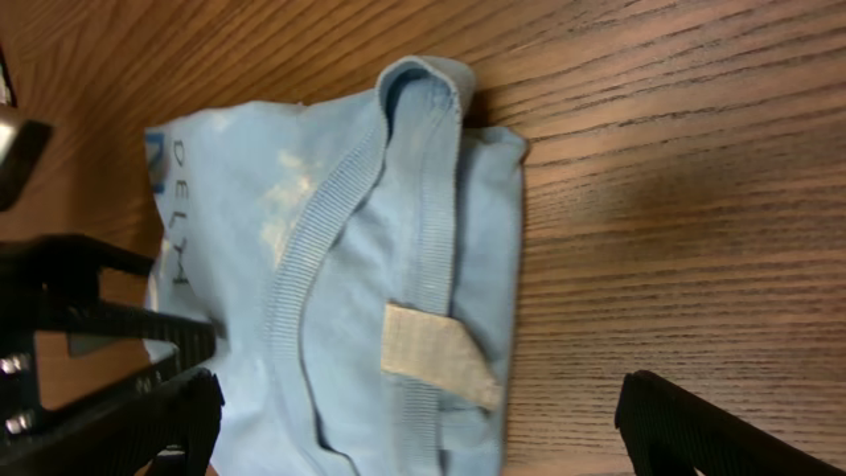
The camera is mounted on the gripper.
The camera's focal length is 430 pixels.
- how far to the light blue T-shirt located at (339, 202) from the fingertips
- 92mm
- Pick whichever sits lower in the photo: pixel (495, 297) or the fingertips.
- the fingertips
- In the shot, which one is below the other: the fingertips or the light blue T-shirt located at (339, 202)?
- the fingertips
